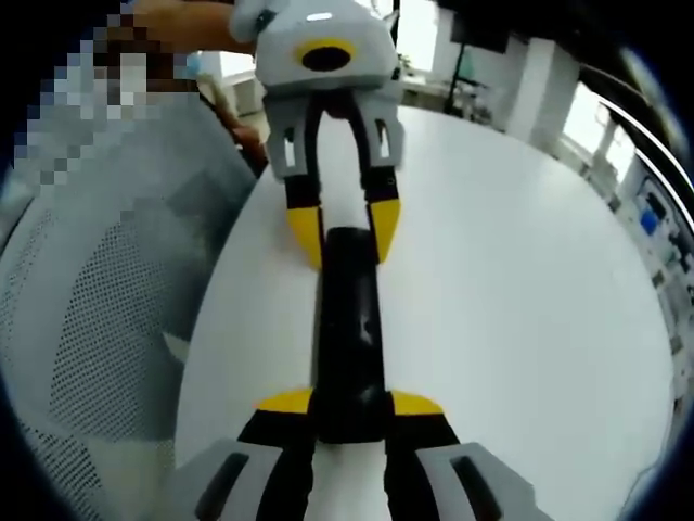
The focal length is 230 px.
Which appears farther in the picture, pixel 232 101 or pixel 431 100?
pixel 232 101

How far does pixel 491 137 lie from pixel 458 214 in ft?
1.574

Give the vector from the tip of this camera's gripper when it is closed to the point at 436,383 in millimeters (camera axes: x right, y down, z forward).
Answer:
(45, 12, 1)

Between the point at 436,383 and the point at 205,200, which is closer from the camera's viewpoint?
the point at 436,383

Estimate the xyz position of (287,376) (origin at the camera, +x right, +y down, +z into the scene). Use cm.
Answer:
(-3.8, 6.0, 12.9)

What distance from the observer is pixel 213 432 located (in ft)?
0.332

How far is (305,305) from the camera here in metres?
0.157

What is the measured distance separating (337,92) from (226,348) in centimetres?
19.3

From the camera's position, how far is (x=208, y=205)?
0.614 feet

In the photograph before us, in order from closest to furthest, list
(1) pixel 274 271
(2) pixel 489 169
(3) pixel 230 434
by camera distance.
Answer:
(3) pixel 230 434, (1) pixel 274 271, (2) pixel 489 169

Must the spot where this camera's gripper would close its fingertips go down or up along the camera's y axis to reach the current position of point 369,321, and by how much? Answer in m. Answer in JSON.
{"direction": "up", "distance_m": 0.029}

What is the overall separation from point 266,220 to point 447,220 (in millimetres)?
181

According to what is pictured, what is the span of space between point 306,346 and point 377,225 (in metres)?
0.094

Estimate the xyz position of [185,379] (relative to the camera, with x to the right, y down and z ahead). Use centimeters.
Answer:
(-11.3, 7.0, 11.8)

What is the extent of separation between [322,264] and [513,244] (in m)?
0.207

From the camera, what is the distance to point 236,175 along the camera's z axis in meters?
0.225

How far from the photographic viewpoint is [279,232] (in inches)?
7.67

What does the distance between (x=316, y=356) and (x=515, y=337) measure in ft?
0.513

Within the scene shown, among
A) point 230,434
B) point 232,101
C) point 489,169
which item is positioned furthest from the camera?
point 232,101

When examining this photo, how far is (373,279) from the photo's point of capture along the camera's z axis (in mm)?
160

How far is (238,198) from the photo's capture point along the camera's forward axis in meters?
0.227

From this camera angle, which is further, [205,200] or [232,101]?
[232,101]

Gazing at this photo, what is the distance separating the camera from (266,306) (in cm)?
15.4

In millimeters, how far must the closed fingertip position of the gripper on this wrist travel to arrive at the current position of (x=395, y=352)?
24

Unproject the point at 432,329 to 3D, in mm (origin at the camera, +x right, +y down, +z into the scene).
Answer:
(58, 36, 150)

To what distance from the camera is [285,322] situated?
149mm

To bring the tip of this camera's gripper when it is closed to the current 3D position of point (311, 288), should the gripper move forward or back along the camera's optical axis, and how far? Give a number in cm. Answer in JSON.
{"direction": "forward", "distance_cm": 3.7}
